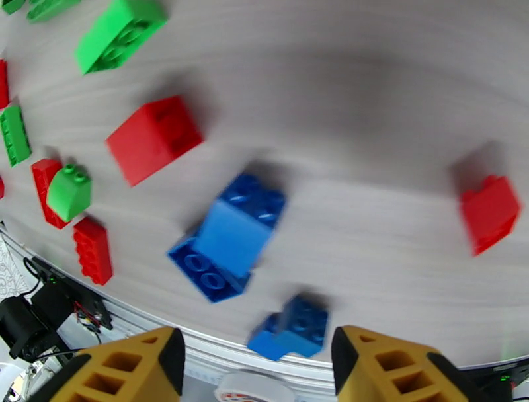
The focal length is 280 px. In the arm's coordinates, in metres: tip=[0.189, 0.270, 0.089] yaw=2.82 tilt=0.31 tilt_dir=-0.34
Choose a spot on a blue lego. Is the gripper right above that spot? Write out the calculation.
Blue lego: at (241, 219)
Spot straight below the gripper: (308, 228)
Offset right in the picture ~ -0.027 m
Offset up in the picture ~ 0.020 m
Picture right, in the arm's axes = (cos(yaw), sin(yaw)) = (cos(2.82), sin(2.82)) = (-0.949, 0.316)
Picture up, in the arm's axes = (-sin(yaw), cos(yaw)) = (-0.316, -0.949)
Move = offset right * picture right + offset up * picture up = -0.027 * (-0.949, 0.316) + 0.020 * (-0.316, -0.949) = (0.019, -0.028) m
Target = tip + move = (0.189, 0.270) + (0.019, -0.028) = (0.208, 0.242) m
Length of the move = sqrt(0.019**2 + (-0.028)**2) = 0.034 m
Lined up (within 0.02 m)? 0.034 >= 0.02, so no
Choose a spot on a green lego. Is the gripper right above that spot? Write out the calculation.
Green lego: at (129, 21)
Spot straight below the gripper: (308, 228)
Offset right in the picture ~ -0.079 m
Offset up in the picture ~ 0.117 m
Picture right, in the arm's axes = (cos(yaw), sin(yaw)) = (cos(2.82), sin(2.82)) = (-0.949, 0.316)
Picture up, in the arm's axes = (-sin(yaw), cos(yaw)) = (-0.316, -0.949)
Move = offset right * picture right + offset up * picture up = -0.079 * (-0.949, 0.316) + 0.117 * (-0.316, -0.949) = (0.038, -0.136) m
Target = tip + move = (0.189, 0.270) + (0.038, -0.136) = (0.227, 0.134) m
Length of the move = sqrt(0.038**2 + (-0.136)**2) = 0.141 m
Lined up (within 0.02 m)? 0.141 >= 0.02, so no
